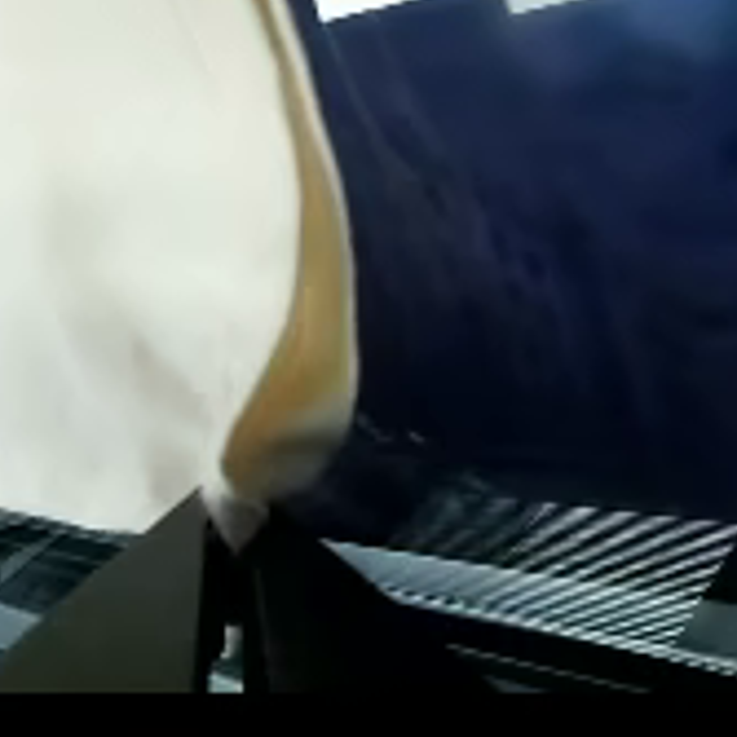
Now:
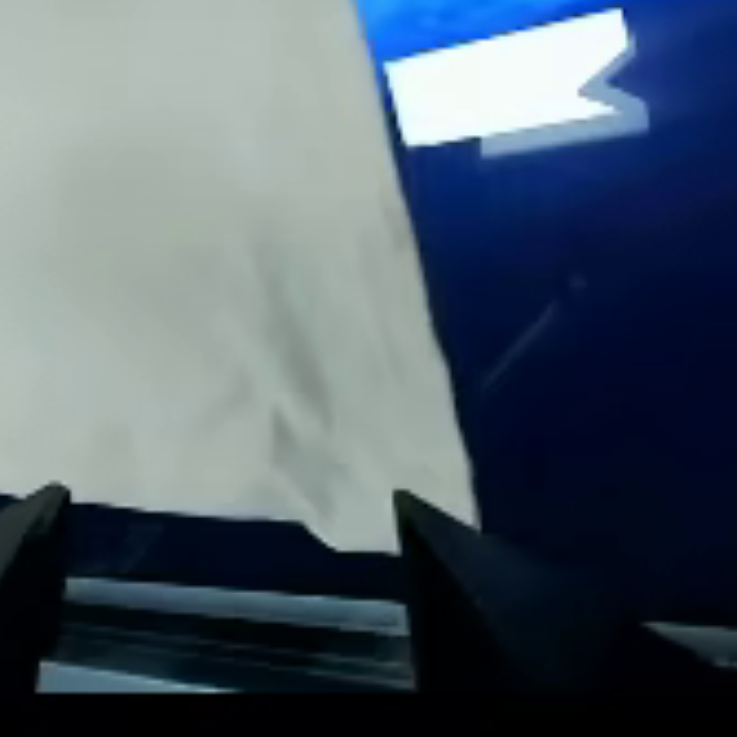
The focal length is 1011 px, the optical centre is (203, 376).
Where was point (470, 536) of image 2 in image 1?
on the gripper
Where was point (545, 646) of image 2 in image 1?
on the gripper
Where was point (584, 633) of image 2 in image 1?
on the gripper
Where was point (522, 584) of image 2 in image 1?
on the gripper
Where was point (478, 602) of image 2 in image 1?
on the gripper
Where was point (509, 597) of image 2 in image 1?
on the gripper
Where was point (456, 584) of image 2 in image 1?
on the gripper
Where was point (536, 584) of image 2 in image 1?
on the gripper
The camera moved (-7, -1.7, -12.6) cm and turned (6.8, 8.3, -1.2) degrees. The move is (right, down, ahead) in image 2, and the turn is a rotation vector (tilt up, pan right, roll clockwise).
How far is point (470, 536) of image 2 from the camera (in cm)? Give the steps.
In image 1: it moves with the camera, so can't triangulate
Depth by eye ≈ 14.3 cm
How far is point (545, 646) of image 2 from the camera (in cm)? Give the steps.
In image 1: it moves with the camera, so can't triangulate
Depth by eye ≈ 10.9 cm
